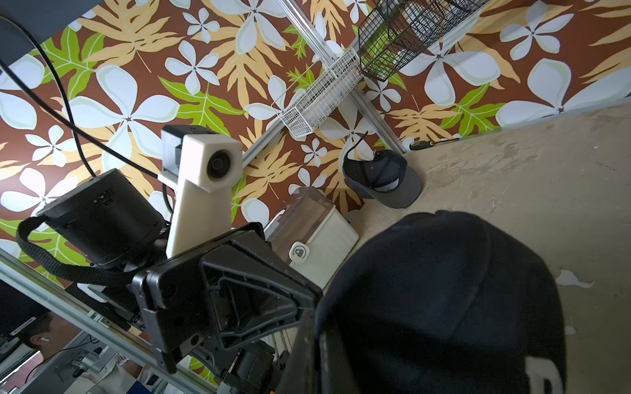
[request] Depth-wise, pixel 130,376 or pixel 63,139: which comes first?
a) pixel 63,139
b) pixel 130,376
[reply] a)
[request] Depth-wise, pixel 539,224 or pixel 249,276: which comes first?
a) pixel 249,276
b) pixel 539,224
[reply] a)
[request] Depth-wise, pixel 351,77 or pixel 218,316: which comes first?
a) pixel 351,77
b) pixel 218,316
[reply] b)
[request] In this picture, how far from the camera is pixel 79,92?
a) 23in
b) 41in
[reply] a)
